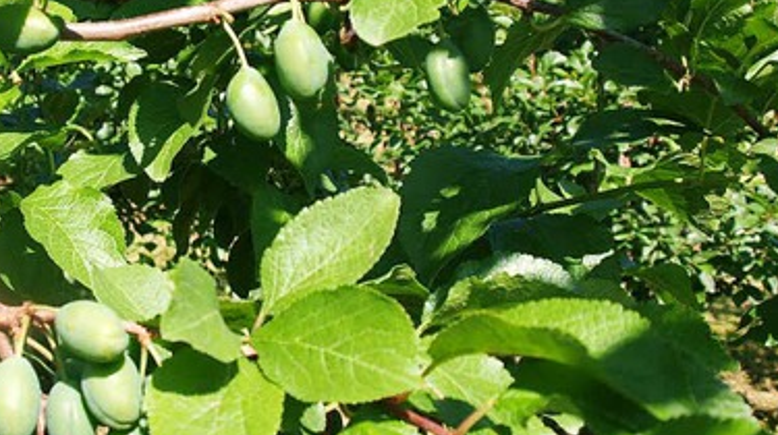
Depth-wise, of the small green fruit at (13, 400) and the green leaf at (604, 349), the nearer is the green leaf.
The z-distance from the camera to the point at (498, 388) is 58.0 centimeters.
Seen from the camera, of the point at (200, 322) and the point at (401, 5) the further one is the point at (401, 5).
